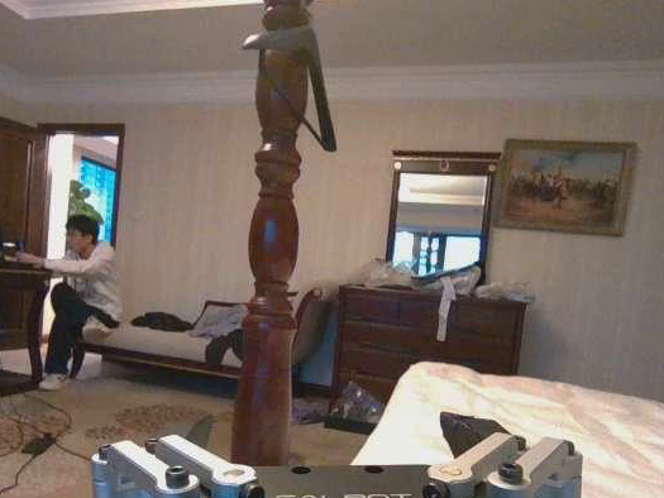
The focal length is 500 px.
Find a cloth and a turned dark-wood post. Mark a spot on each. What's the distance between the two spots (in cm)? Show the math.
Cloth: pixel (91, 276), depth ≈ 349.4 cm
Turned dark-wood post: pixel (261, 434), depth ≈ 79.4 cm
Offset across the image ≈ 147.3 cm
Depth offset = 349.4 - 79.4 = 270.0 cm
Distance = √(offset across the image² + depth offset²) = √(147.3² + 270.0²) = 307.6 cm
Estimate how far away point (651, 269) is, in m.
3.314
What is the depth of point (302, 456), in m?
2.577
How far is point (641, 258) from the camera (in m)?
3.327
